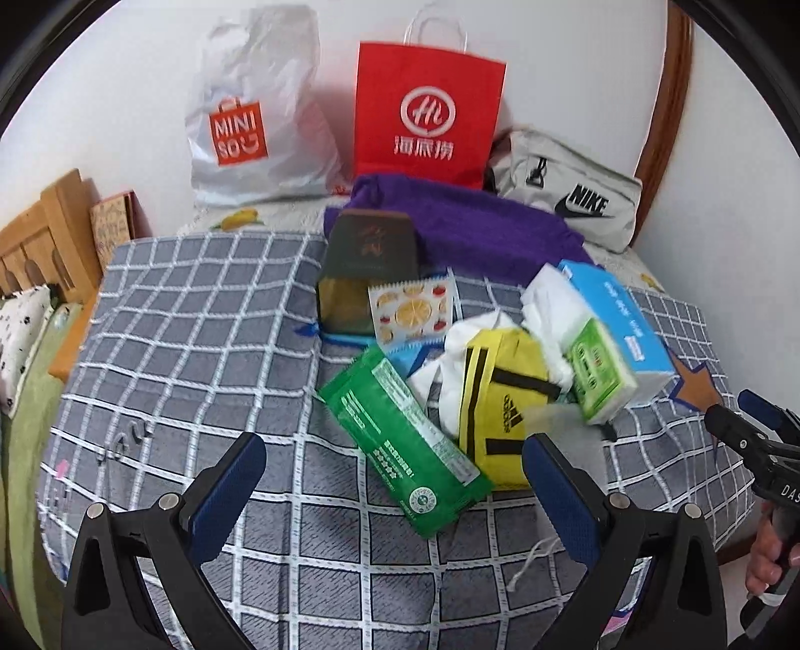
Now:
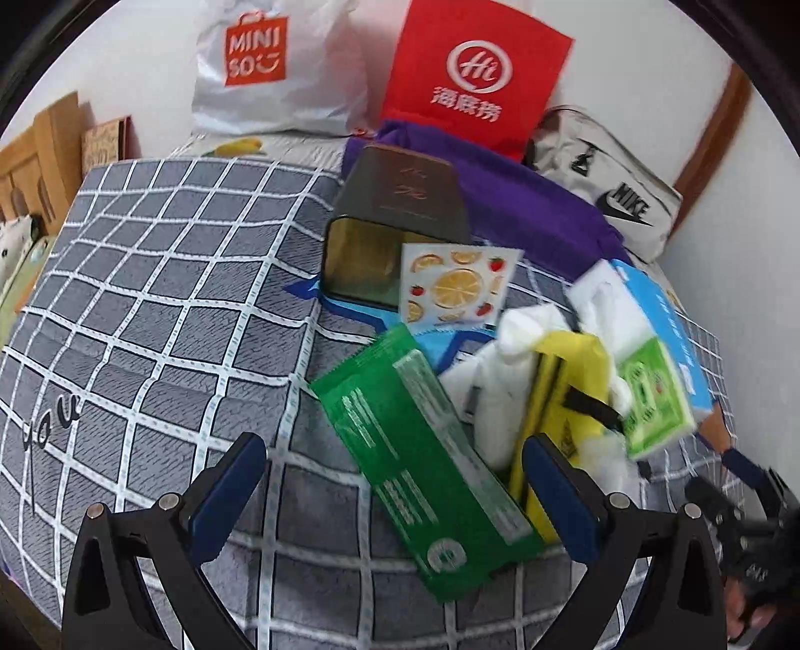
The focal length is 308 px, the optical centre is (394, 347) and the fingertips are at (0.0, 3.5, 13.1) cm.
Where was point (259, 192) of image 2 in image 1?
[264, 260]
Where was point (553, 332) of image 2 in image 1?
[480, 332]
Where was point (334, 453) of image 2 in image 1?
[338, 436]
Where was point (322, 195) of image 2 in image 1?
[313, 256]
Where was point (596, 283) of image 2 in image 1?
[535, 287]
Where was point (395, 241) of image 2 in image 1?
[364, 289]
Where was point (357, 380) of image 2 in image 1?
[349, 385]
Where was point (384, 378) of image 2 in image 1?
[366, 381]
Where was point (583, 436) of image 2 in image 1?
[527, 406]
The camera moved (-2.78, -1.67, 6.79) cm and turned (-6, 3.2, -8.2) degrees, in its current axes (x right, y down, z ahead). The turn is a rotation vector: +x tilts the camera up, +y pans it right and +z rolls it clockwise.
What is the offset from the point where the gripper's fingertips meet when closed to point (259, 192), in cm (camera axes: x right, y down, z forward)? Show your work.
Same point in image 1: (264, 260)
Lens distortion: too large to triangulate
Estimated depth: about 21.7 cm
Right of the camera: about -11.4 cm
Down from the camera: about -13.1 cm
From the fingertips = (right, down, depth) - fingertips = (-11.4, -13.1, 21.7) - (0.0, 3.5, 13.1) = (-11.4, -16.6, 8.6) cm
Between the fingers? no
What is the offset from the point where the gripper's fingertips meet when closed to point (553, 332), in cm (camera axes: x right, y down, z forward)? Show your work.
Same point in image 1: (480, 332)
Lens distortion: too large to triangulate
Estimated depth: about 13.6 cm
Right of the camera: about 7.7 cm
Down from the camera: about -0.7 cm
From the fingertips = (right, down, depth) - fingertips = (7.7, -0.7, 13.6) - (0.0, 3.5, 13.1) = (7.7, -4.2, 0.5) cm
Between the fingers? no
